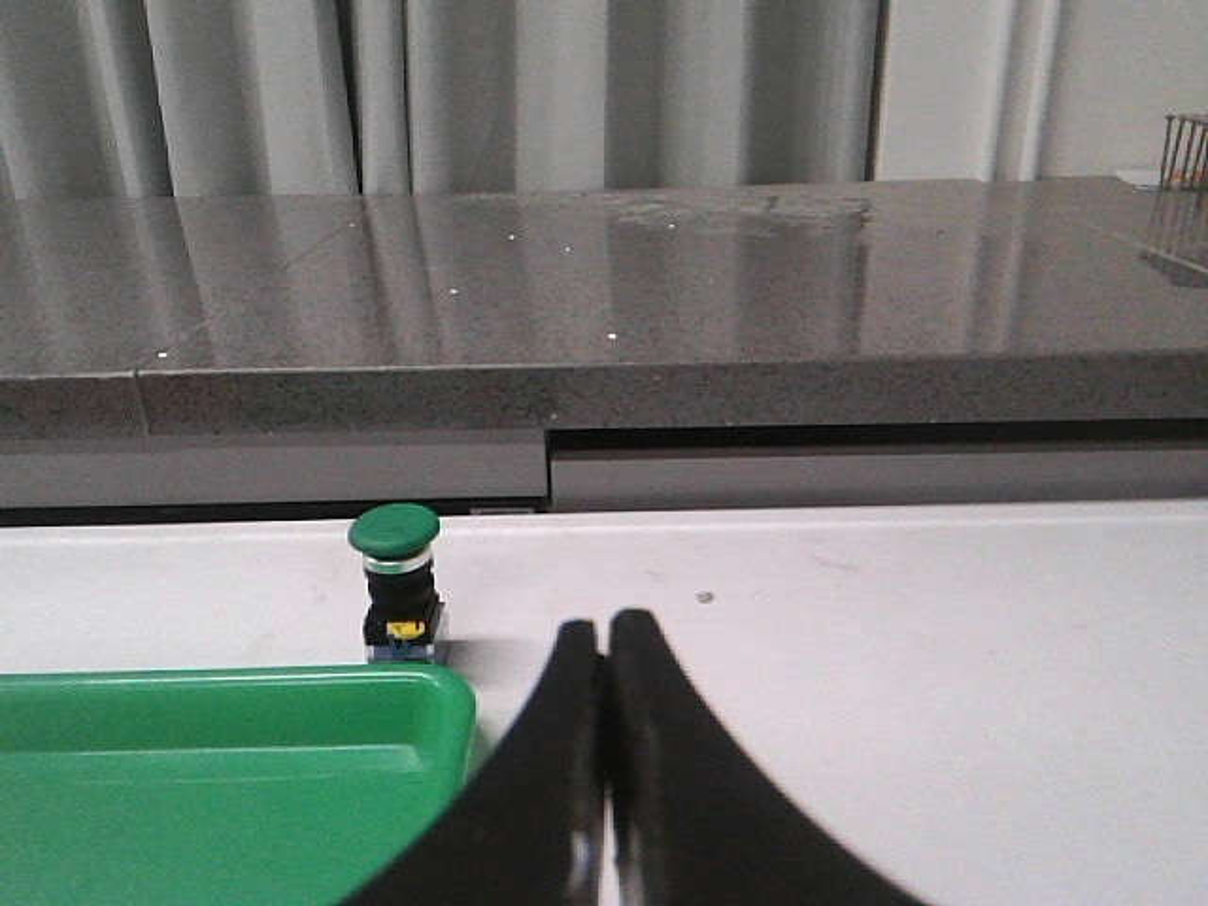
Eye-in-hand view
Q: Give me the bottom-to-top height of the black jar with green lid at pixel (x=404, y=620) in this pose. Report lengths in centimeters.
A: Approximately 7.8 cm.
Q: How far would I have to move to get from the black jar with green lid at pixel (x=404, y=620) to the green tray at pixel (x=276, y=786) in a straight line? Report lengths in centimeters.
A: Approximately 7.9 cm.
